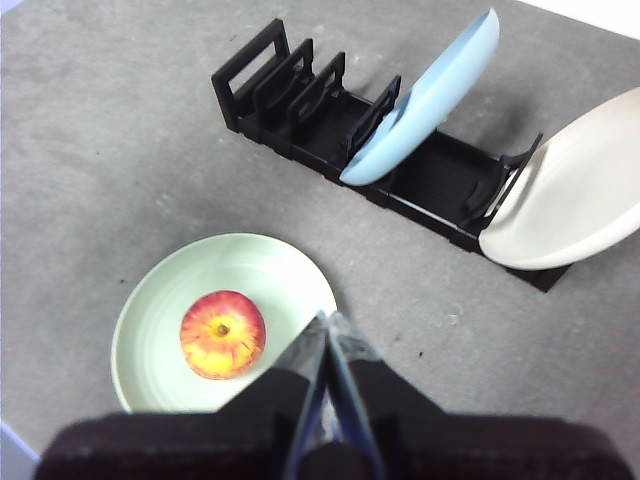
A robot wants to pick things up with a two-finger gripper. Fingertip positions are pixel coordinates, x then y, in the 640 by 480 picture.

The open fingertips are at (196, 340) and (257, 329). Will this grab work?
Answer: No

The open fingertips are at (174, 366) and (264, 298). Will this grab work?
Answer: Yes

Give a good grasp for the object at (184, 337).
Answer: [[180, 376], [269, 305]]

